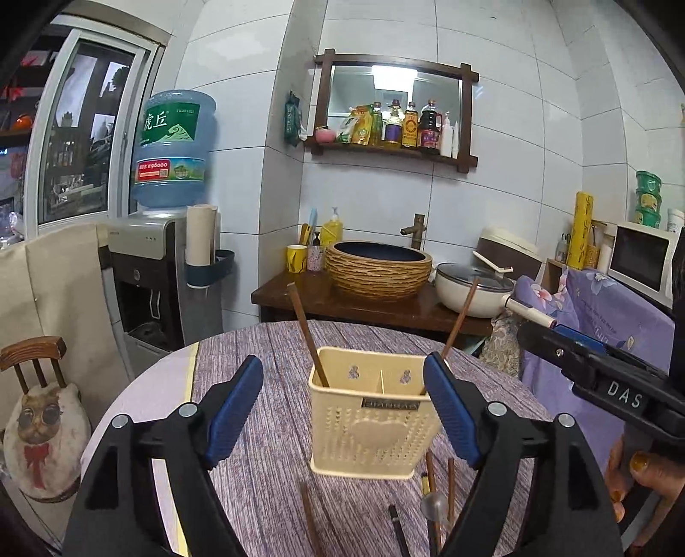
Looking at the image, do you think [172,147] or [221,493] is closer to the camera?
[221,493]

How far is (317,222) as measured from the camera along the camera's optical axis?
46.62 inches

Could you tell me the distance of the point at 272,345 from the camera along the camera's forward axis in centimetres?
54.0

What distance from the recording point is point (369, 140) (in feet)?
3.182

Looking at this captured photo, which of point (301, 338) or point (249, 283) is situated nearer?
point (301, 338)

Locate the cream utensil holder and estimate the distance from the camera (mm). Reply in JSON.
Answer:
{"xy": [377, 422], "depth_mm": 224}

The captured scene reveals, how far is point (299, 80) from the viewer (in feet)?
2.716

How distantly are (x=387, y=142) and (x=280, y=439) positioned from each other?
3.509ft

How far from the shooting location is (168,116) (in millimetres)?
512

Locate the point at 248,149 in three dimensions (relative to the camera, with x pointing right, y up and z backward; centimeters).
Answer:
(-31.5, 45.6, -74.4)

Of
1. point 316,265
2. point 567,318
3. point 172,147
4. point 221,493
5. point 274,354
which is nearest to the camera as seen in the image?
point 221,493

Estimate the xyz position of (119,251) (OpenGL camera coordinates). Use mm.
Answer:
(-707, 115, -600)

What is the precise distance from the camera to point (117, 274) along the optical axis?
63.7 cm

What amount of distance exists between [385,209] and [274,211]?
1.621 feet

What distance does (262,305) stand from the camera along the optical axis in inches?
32.51

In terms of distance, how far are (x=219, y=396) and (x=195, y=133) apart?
0.829 meters

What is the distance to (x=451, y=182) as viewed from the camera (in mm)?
1042

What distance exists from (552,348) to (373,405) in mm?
158

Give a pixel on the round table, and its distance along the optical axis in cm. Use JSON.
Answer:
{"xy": [266, 450], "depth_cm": 28.7}
